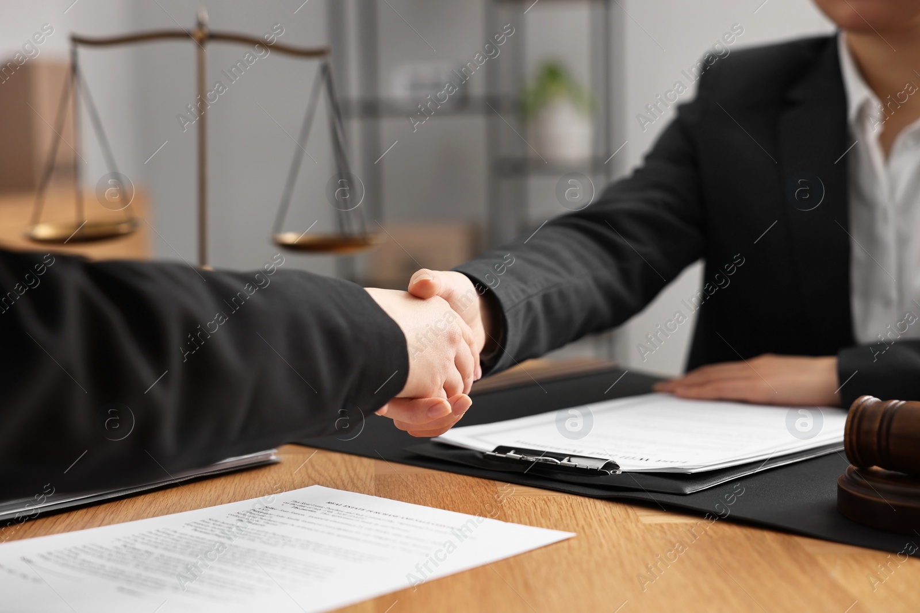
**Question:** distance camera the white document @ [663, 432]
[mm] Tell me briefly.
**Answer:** Close to 959 mm.

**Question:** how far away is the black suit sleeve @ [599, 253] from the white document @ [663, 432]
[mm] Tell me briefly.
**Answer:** 287 mm or so.

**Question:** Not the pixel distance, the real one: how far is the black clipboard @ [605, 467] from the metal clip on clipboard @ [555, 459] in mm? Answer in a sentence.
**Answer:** I get 35 mm.

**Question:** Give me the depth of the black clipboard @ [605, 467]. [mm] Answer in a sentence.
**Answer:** I'd estimate 853 mm.

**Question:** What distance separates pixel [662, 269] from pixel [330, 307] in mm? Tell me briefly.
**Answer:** Best guess: 620 mm.

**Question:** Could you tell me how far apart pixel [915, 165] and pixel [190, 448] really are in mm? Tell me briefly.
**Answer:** roughly 870 mm

